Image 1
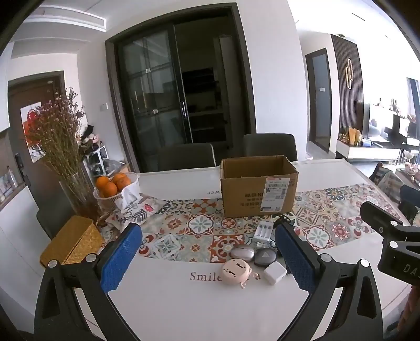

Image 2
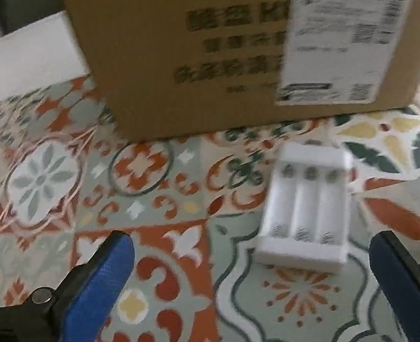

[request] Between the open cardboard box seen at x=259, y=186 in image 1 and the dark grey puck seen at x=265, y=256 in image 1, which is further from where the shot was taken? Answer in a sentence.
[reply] The open cardboard box lies farther out.
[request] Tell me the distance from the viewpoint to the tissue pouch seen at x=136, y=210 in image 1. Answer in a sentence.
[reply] It's about 21.2 inches away.
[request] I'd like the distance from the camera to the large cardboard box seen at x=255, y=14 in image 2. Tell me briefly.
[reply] Depth: 5.6 inches.
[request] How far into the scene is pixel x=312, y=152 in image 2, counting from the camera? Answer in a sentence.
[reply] It's 6.9 inches away.
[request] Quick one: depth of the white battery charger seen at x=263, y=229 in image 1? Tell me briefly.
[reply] About 17.7 inches.
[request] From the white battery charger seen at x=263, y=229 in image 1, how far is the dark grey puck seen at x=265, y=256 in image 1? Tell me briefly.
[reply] ~4.5 inches
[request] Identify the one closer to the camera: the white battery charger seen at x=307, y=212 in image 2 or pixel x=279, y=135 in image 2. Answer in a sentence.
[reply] That would be the white battery charger seen at x=307, y=212 in image 2.
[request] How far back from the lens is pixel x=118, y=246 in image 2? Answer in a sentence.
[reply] The depth is 4.1 inches.
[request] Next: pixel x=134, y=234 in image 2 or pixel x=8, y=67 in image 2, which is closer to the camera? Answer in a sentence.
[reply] Pixel x=134, y=234 in image 2 is in front.
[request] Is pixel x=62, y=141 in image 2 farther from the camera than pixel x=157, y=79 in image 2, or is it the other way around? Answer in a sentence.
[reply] It would be pixel x=62, y=141 in image 2.
